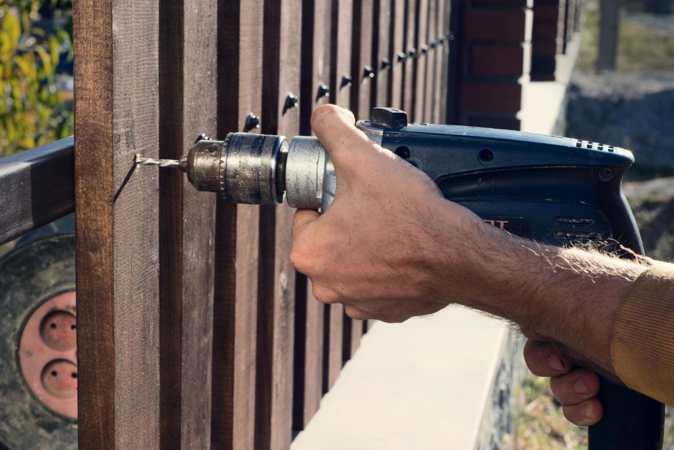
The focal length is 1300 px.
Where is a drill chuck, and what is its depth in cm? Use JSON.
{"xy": [263, 169], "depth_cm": 77.7}
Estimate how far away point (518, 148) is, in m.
0.816
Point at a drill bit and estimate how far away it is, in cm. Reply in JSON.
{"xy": [158, 162], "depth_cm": 77.3}
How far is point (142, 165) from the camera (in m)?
0.768
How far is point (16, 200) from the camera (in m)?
0.688
